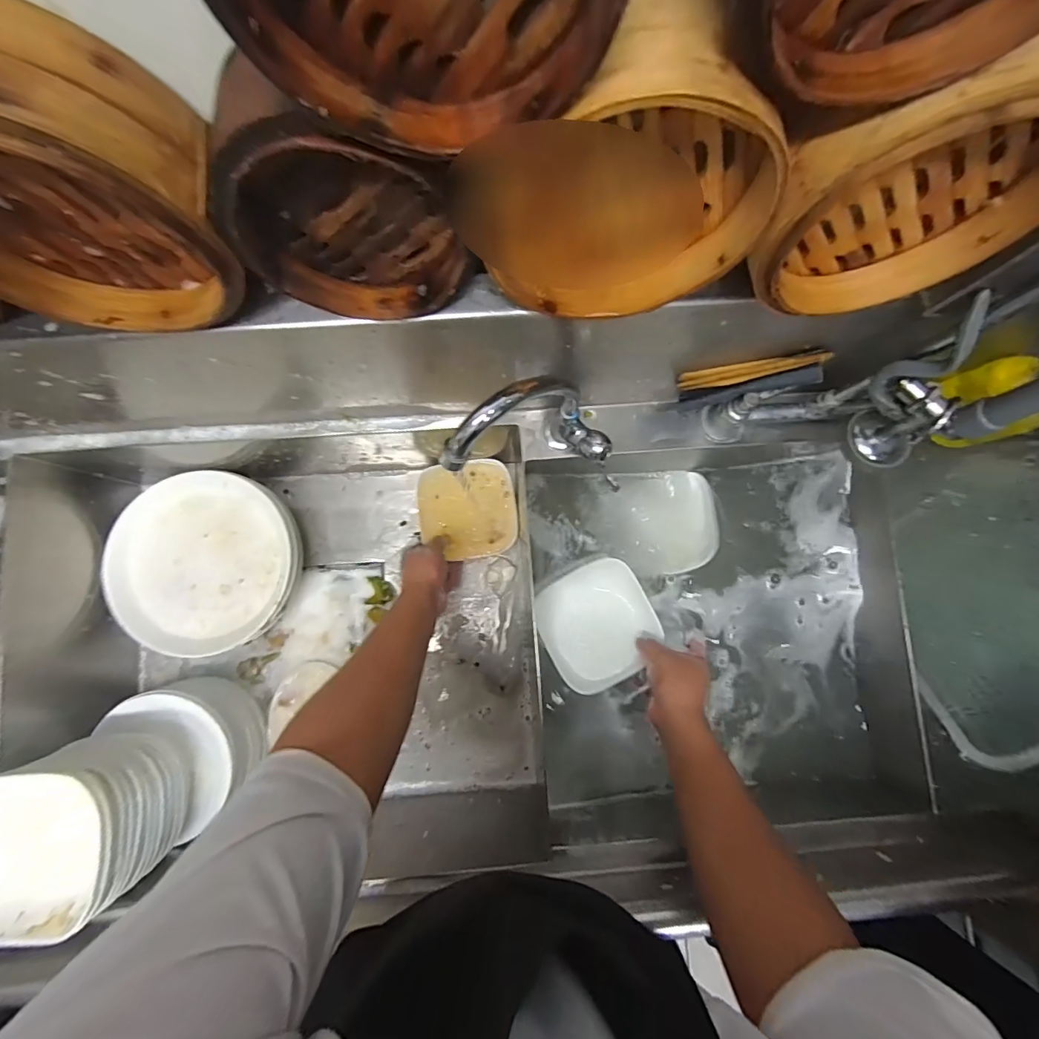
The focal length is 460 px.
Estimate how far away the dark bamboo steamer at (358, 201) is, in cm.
27.7
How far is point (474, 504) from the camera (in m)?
0.711
